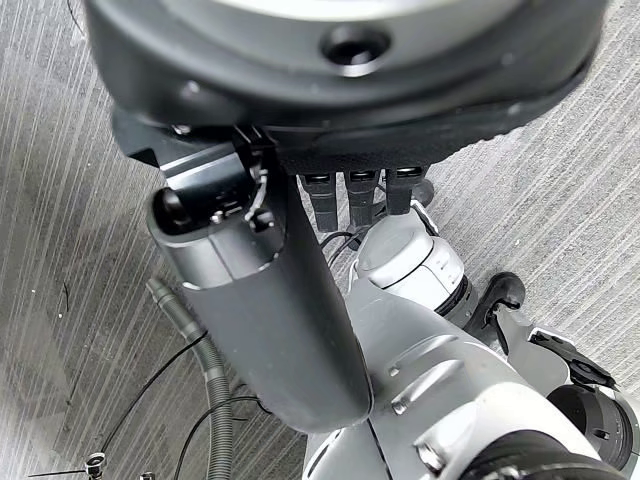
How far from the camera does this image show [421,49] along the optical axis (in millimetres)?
44

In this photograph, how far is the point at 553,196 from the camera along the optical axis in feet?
1.856

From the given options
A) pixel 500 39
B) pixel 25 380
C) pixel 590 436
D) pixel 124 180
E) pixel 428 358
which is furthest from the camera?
pixel 25 380

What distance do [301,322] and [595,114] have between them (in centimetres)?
70.2

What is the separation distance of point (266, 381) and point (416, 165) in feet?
0.247

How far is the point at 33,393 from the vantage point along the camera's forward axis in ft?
3.468

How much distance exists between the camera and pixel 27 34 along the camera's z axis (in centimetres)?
67.2

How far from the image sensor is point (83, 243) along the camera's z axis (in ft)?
2.628

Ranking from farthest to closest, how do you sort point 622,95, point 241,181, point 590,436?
point 622,95 > point 590,436 > point 241,181

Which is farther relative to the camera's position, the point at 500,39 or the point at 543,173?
the point at 543,173

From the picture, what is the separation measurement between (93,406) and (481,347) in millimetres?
1277

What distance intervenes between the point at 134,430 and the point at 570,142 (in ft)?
4.630

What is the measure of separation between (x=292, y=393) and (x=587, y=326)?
0.775 metres

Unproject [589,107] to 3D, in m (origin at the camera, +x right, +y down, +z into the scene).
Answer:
(0.469, -0.251, 0.518)

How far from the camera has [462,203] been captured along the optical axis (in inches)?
23.58

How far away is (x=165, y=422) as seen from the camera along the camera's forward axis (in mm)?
958

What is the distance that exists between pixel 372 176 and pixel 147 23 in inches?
3.14

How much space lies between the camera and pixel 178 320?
2.435 feet

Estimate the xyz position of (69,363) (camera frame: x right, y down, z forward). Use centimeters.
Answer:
(-79.7, 35.7, 96.1)

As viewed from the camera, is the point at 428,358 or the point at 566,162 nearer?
the point at 428,358

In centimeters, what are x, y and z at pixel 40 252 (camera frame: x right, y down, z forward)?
(-78.2, 0.2, 84.3)

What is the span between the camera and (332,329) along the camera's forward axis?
89 millimetres
